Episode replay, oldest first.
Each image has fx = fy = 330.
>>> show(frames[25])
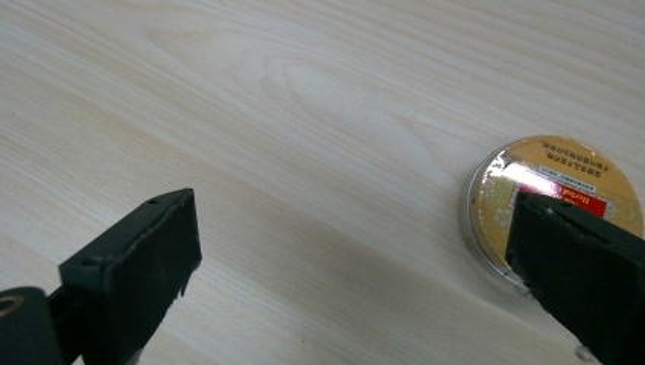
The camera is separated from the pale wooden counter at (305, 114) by 18.2 centimeters.
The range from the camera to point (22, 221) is 17.2 centimeters.
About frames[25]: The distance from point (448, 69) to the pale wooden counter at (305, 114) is 8.5 centimeters.
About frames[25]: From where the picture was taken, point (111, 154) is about 17.9 centimeters away.
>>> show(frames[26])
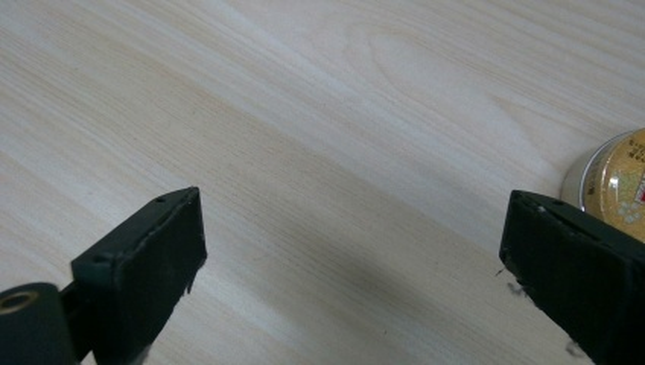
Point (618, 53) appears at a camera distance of 16.7 centimeters.
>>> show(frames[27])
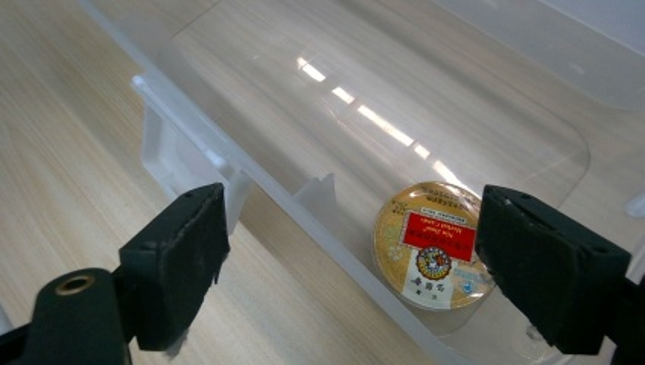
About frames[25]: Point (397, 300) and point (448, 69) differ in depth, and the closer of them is point (397, 300).
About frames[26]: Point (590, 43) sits 16.8 centimeters from the camera.
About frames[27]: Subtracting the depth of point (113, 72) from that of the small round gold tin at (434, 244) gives -9.5 centimeters.
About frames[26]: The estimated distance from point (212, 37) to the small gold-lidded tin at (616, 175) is 19.6 centimeters.
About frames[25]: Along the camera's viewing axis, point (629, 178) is 16.9 centimeters out.
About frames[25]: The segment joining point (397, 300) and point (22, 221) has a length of 19.7 centimeters.
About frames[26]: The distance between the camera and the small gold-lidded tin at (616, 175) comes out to 13.0 centimeters.
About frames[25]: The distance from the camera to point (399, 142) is 17.7 centimeters.
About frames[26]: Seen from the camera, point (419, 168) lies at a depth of 15.7 centimeters.
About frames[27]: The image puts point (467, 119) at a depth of 23.2 centimeters.
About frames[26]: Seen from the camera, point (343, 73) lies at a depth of 16.9 centimeters.
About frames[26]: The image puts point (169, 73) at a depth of 17.2 centimeters.
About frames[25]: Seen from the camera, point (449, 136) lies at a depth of 17.7 centimeters.
